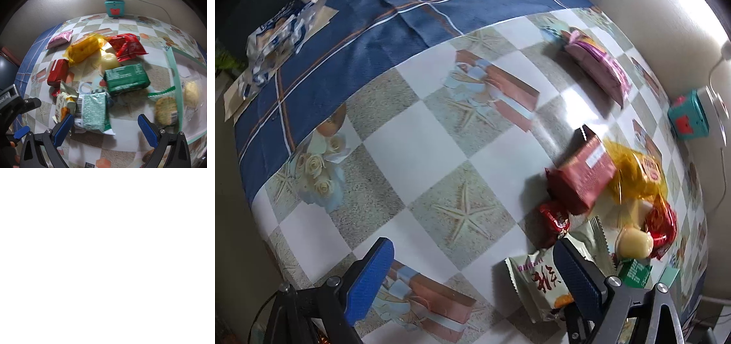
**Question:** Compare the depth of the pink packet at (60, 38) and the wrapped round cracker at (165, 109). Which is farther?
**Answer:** The pink packet.

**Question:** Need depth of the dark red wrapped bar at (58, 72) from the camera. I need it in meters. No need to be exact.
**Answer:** About 0.16 m.

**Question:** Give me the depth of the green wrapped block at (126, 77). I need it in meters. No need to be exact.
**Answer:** About 0.13 m.

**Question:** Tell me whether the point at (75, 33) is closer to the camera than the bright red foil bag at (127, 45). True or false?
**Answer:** False.

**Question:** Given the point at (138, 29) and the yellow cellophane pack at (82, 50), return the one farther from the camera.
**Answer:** The point at (138, 29).

